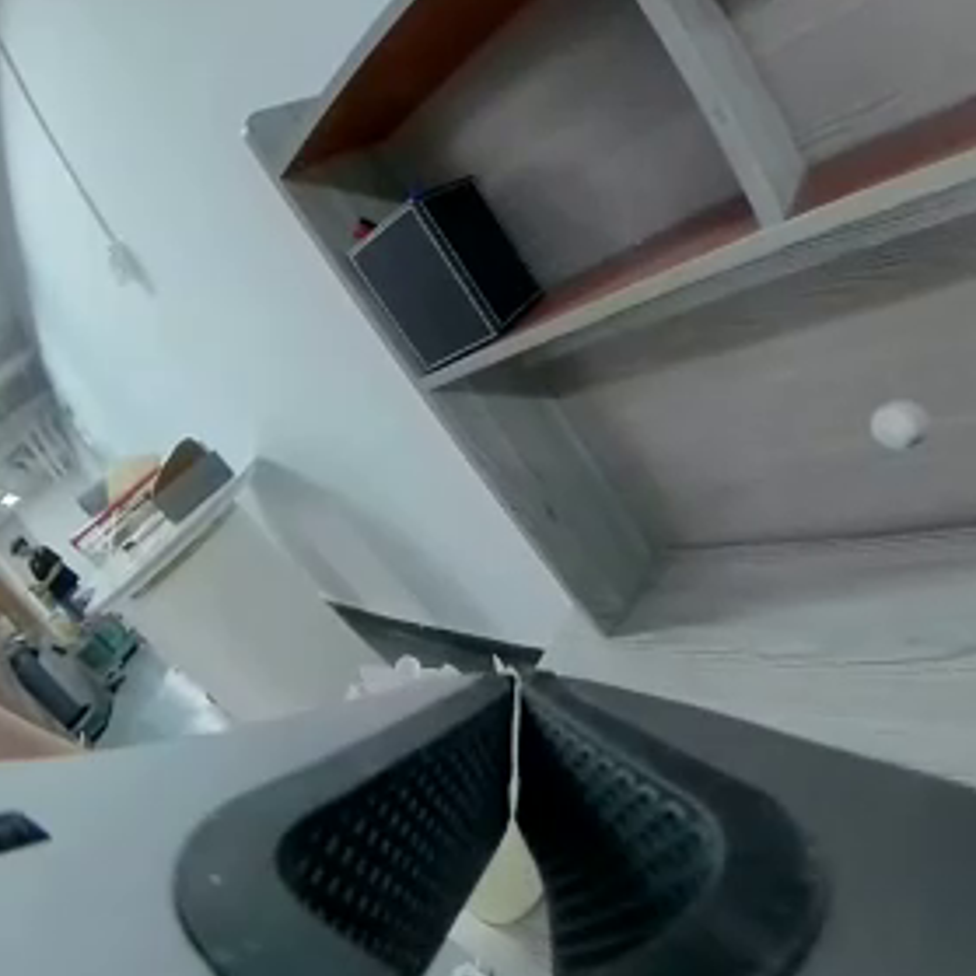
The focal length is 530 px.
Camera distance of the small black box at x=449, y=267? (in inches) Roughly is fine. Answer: 14
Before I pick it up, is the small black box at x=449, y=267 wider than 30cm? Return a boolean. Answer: false
